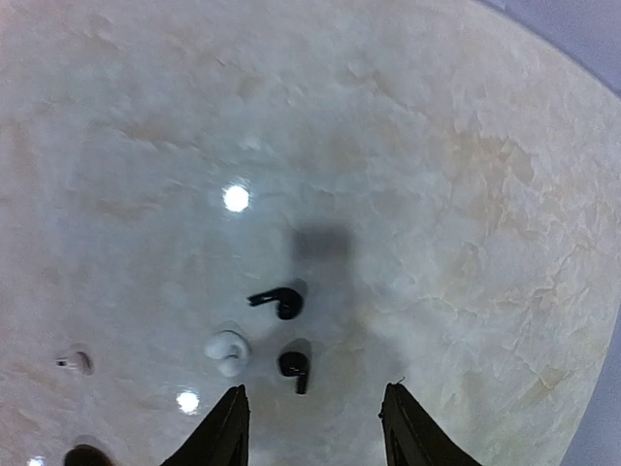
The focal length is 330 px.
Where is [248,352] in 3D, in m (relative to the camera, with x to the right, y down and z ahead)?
(-0.038, 0.073, 0.189)

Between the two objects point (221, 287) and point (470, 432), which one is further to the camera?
point (470, 432)

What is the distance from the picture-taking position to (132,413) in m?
0.18

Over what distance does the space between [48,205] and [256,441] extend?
212mm

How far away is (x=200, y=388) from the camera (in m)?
0.19

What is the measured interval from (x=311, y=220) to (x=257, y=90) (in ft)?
0.28

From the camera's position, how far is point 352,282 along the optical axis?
0.645 ft

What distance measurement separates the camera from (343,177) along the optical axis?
0.20 meters

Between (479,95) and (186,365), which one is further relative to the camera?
(479,95)

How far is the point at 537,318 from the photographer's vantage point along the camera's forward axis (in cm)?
21.5

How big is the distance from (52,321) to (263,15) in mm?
253

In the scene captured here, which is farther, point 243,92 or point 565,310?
point 565,310

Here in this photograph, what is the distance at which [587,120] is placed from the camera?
22.2 centimetres

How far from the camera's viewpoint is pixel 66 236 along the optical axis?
0.17m

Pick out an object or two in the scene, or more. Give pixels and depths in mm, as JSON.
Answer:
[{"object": "tiny white earbud", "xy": [226, 351], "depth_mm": 187}]

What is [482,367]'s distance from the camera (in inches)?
8.24

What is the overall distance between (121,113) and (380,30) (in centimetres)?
18.2

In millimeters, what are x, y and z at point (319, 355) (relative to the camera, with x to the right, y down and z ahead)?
(5, 76, 195)
